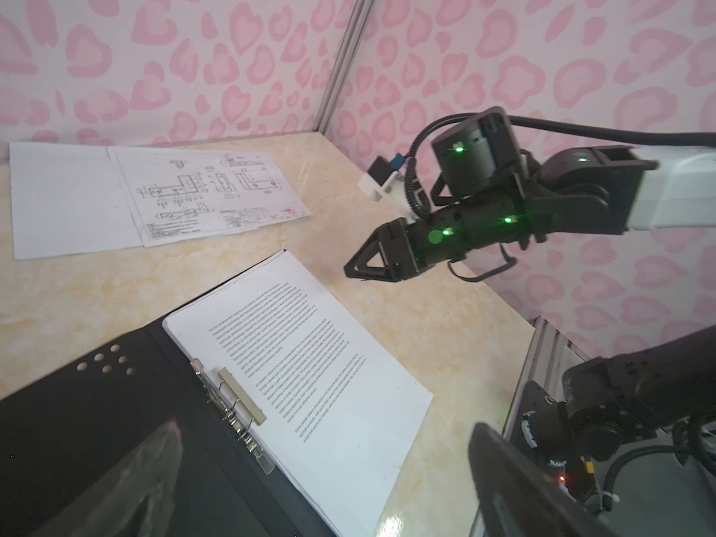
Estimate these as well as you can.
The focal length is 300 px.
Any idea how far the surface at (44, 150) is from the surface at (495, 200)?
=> about 607 millimeters
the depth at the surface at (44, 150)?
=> about 385 millimeters
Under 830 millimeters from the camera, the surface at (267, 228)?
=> yep
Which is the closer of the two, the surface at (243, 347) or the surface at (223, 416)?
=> the surface at (223, 416)
